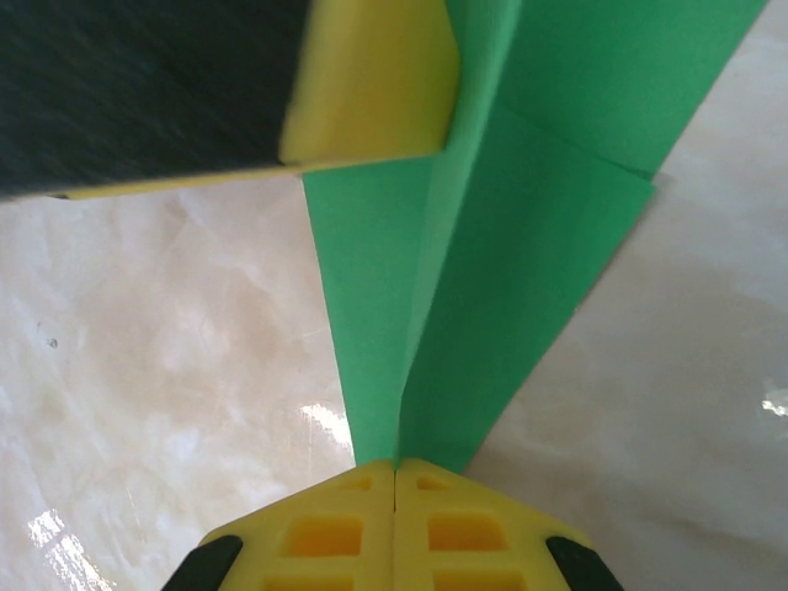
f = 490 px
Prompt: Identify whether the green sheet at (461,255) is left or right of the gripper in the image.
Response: Right.

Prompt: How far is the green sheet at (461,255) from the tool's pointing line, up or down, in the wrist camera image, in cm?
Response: 4 centimetres up.

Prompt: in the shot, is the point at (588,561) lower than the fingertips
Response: Yes.

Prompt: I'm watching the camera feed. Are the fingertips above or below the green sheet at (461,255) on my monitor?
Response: Below.

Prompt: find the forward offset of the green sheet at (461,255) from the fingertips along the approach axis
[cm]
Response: 2 centimetres.

